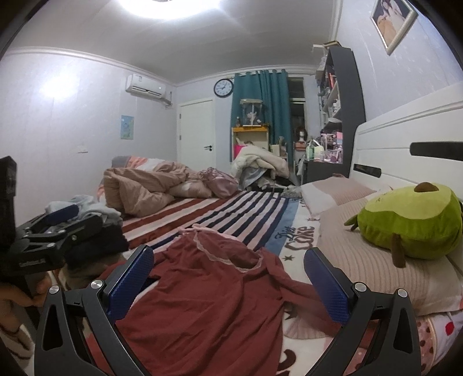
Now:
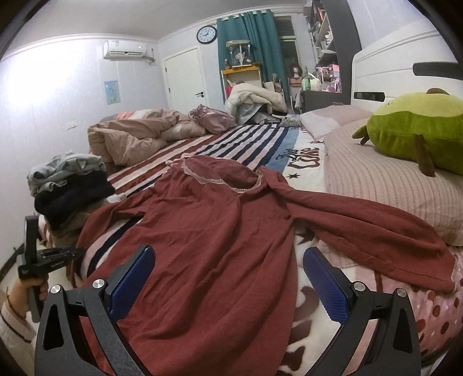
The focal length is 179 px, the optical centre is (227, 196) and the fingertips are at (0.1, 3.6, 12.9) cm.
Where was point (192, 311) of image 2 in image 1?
[207, 361]
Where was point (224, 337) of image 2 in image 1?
out of view
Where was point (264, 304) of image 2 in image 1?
[258, 359]
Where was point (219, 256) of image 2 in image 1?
[226, 325]
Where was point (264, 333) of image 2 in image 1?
out of view
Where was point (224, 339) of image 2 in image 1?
out of view
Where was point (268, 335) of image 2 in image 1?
out of view
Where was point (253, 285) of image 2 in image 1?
[250, 347]
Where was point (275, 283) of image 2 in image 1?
[266, 346]
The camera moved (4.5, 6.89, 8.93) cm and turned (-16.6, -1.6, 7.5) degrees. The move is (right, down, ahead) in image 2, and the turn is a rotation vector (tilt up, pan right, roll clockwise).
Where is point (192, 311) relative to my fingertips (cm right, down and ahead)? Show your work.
Same point in image 1: (207, 361)
Lens distortion: too large to triangulate
Estimated depth ≈ 17.4 cm
Right of the camera ≈ -4.0 cm
Down from the camera ≈ 13.4 cm
Offset = (right, down, depth) − fingertips = (-4.0, 13.4, 17.4) − (0.1, 3.6, 12.9) = (-4.1, 9.8, 4.5) cm
If I closed now, would that point be between the fingertips? no
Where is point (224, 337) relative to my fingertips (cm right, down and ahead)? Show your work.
Same point in image 1: out of view, so can't triangulate
Estimated depth ≈ 12.9 cm
Right of the camera ≈ -0.2 cm
Down from the camera ≈ 13.3 cm
Offset = (right, down, depth) − fingertips = (-0.2, 13.3, 12.9) − (0.1, 3.6, 12.9) = (-0.3, 9.7, 0.0) cm
If I closed now, would that point be between the fingertips? no
